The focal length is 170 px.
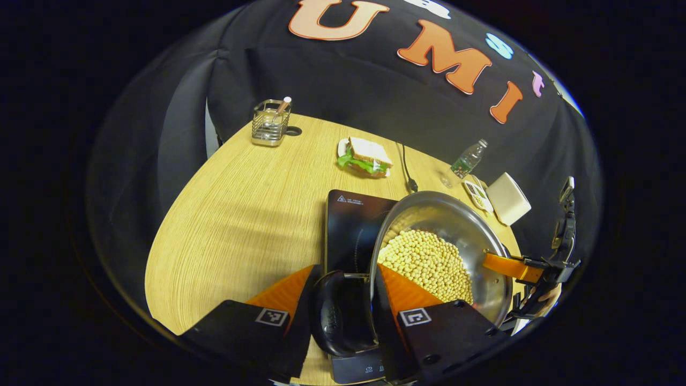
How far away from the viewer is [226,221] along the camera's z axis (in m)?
0.19

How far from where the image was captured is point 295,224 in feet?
0.76

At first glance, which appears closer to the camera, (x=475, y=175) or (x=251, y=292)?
(x=251, y=292)

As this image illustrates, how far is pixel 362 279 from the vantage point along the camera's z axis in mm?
116

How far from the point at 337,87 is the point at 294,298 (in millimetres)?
608

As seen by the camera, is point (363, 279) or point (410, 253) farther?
point (410, 253)

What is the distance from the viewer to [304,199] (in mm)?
270

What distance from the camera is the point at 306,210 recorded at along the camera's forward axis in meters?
0.26

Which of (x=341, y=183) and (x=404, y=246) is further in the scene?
(x=341, y=183)

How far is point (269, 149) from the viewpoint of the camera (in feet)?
1.08

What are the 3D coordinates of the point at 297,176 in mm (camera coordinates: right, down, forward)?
(-84, -40, 301)

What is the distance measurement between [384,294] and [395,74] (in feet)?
1.99

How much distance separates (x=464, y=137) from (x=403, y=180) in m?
0.41

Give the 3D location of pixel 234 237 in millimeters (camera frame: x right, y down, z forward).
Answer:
(-142, 61, 185)

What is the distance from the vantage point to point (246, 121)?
23.00 inches

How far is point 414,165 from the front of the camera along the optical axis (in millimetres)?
500

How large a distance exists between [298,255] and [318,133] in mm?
375
